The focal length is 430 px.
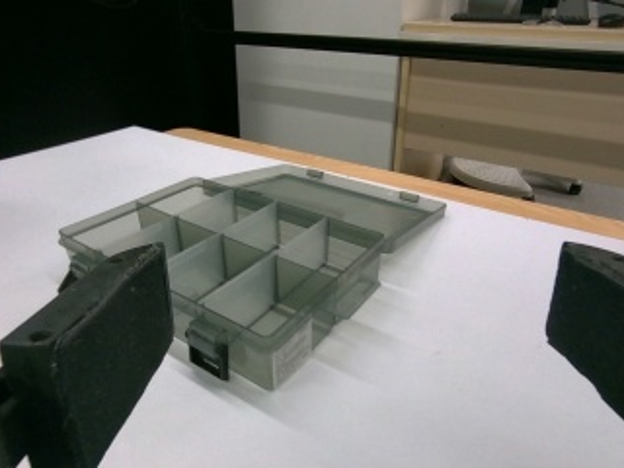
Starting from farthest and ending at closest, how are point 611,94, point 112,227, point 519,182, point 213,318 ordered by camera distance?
1. point 519,182
2. point 611,94
3. point 112,227
4. point 213,318

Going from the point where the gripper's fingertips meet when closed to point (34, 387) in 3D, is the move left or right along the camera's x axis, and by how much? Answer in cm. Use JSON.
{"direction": "left", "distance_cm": 5.0}

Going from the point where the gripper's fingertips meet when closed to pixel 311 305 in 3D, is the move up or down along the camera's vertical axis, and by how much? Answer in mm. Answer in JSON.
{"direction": "down", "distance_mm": 32}

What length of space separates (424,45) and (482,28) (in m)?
0.18

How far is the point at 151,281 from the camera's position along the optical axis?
0.08 m

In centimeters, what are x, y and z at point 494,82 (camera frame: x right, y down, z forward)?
(55.5, -46.0, 126.8)

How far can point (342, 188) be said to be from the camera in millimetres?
456

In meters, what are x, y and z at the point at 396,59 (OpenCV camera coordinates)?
(0.280, -0.574, 1.381)

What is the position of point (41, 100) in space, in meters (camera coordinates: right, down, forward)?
(-0.686, -0.340, 1.088)

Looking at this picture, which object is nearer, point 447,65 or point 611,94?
point 611,94

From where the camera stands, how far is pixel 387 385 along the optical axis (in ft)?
0.76

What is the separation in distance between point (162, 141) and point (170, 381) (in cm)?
47.4

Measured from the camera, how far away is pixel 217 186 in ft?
1.24

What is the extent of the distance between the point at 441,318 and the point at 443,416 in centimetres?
7.8

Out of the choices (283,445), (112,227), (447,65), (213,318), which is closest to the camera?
(283,445)

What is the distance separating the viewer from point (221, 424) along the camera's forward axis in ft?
0.69

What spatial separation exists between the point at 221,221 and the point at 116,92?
1.10 metres

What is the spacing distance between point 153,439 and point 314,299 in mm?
104

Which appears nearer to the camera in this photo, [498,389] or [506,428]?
[506,428]

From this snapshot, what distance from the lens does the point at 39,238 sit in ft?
1.23

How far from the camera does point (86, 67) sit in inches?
45.83

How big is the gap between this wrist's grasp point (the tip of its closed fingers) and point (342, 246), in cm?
21.3

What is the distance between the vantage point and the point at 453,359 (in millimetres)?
247

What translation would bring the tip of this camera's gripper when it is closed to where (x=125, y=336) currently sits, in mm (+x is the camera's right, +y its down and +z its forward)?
(-44, 11, -39)

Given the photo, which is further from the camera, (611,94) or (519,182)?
(519,182)

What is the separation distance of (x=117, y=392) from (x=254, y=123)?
6.100 ft

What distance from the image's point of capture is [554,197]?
1.82 m
